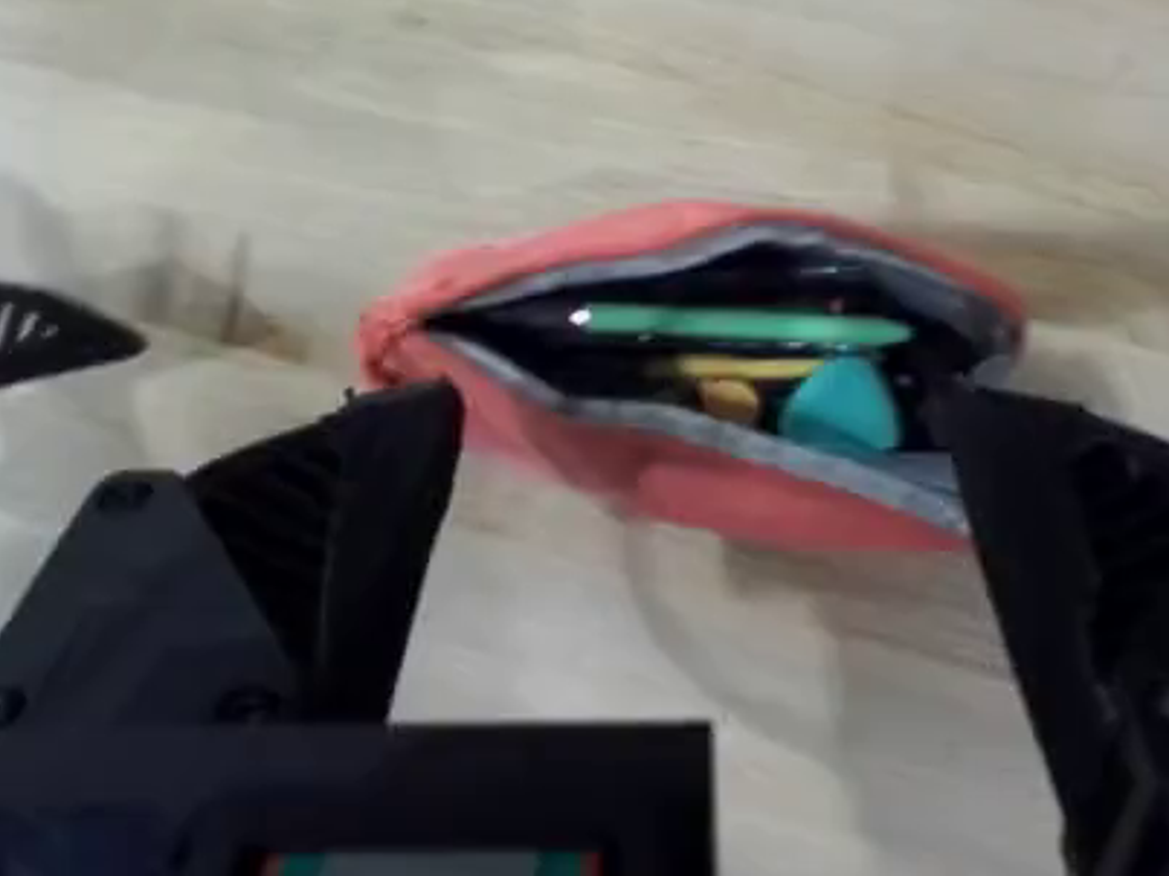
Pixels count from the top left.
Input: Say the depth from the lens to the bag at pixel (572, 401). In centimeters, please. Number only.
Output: 32.6
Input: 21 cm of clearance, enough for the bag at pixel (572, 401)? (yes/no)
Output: yes
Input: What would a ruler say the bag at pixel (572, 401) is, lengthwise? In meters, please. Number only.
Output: 0.180
